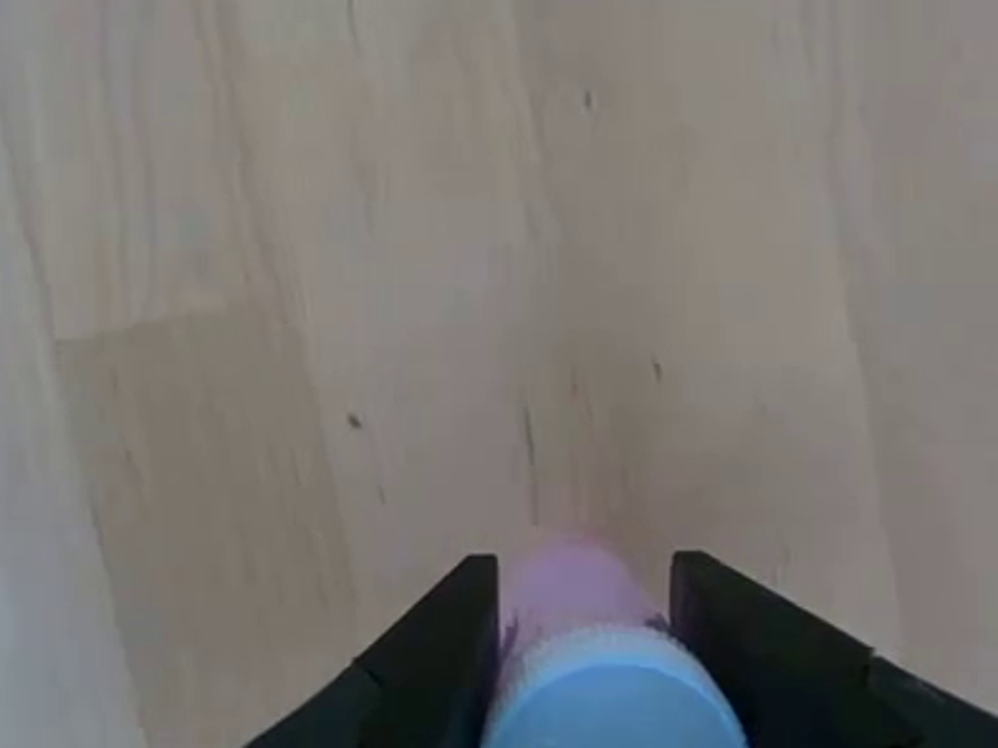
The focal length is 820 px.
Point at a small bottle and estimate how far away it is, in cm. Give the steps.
Location: (615, 746)
Endpoints: (493, 709), (744, 742)
Apparent size = sqrt((744 - 493)^2 + (742 - 709)^2) = 253 px
Actual size ≈ 2.2 cm
Depth = focal length * actual size / apparent size = 820 * 2.2 / 253 = 7.1 cm
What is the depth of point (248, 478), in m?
0.15
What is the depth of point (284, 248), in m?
0.15
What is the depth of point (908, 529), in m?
0.14
